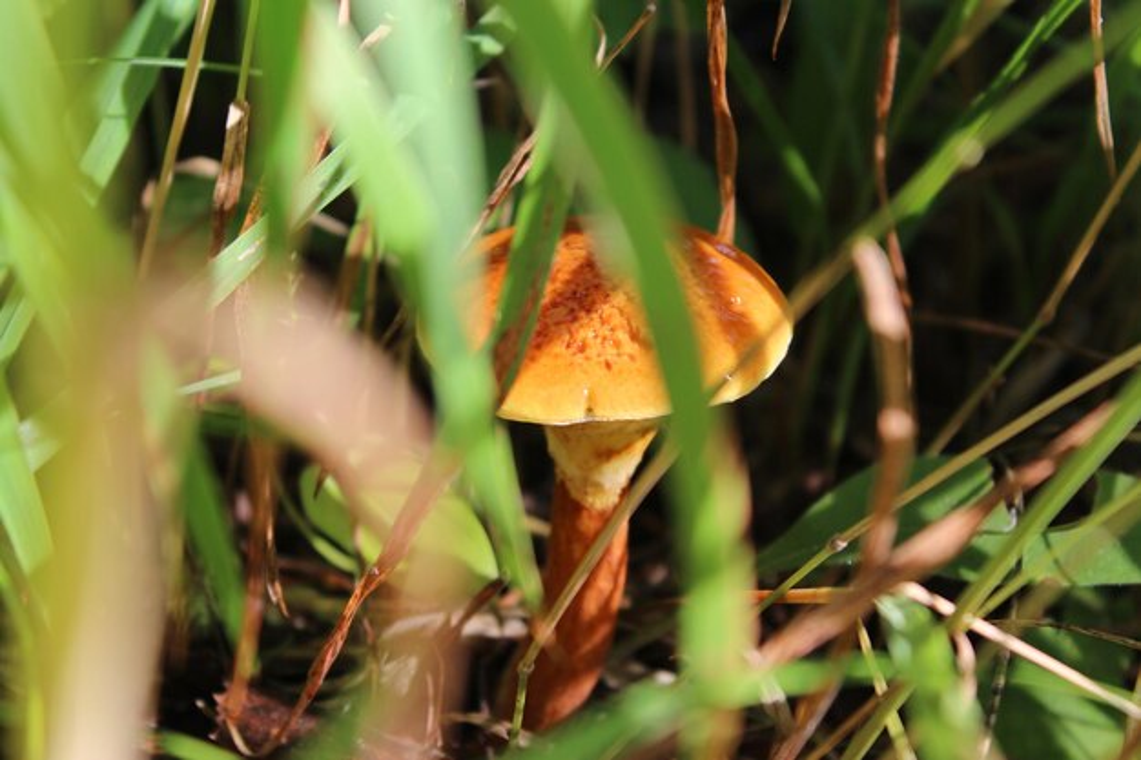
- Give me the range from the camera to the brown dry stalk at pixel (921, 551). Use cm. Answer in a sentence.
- The brown dry stalk at pixel (921, 551) appears at a camera distance of 25.5 cm.
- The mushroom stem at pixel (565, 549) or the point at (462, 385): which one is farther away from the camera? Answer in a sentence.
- Between the mushroom stem at pixel (565, 549) and the point at (462, 385), the greater distance from the camera belongs to the mushroom stem at pixel (565, 549).
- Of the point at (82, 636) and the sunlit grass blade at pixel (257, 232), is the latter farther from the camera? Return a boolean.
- true
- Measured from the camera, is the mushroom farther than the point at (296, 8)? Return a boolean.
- true
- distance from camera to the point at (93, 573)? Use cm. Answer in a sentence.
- The point at (93, 573) appears at a camera distance of 22.5 cm.
